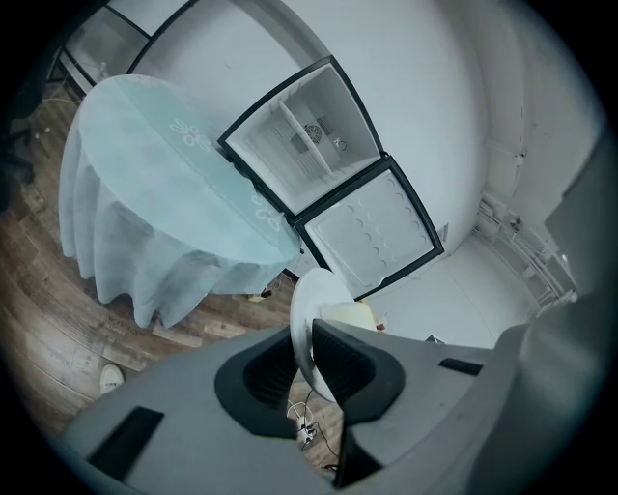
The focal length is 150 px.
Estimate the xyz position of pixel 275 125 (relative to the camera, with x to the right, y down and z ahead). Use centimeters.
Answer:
(-14.1, -51.9, 50.1)

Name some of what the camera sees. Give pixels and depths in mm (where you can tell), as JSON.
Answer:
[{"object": "plate", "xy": [307, 310]}, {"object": "fridge", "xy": [318, 131], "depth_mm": 536}]

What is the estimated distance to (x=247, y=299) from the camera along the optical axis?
1.066 m

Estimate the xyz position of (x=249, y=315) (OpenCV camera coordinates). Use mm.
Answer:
(-447, 510, 995)

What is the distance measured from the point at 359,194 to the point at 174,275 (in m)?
0.551

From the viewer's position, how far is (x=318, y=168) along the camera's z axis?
654mm

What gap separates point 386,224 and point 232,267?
487 millimetres

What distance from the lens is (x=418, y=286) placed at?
7.606ft

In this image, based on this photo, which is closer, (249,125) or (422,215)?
(249,125)

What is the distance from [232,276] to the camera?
0.964 feet

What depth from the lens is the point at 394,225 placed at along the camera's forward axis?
46.9 centimetres

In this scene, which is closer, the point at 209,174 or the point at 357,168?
the point at 209,174

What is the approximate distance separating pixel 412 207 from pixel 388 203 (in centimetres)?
9.1

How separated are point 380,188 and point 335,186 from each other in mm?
164

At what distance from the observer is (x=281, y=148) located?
570 mm

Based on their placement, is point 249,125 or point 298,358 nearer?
point 298,358

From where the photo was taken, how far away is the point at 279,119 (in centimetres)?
48.8

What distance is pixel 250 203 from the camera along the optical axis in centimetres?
40.0
